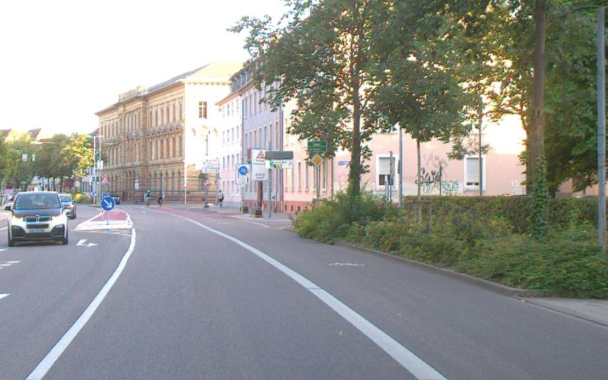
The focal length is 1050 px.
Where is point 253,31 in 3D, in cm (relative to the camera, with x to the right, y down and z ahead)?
(-167, -499, 3442)

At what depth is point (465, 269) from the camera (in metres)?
20.4

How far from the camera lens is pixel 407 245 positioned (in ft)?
85.8

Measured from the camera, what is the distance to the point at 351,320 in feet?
41.9

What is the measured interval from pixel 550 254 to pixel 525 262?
1.42ft

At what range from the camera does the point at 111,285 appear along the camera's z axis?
17.1m

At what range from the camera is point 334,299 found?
1548cm

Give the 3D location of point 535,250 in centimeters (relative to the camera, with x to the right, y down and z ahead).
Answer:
(392, 99, 1811)

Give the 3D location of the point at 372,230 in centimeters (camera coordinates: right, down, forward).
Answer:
(195, 111, 3006)

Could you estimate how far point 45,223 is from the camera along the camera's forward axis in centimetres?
3111

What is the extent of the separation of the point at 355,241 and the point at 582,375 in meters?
23.6

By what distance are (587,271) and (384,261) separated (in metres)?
8.69

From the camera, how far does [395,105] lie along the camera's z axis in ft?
91.4

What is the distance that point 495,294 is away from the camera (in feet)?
55.8

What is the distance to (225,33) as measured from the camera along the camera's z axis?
1350 inches
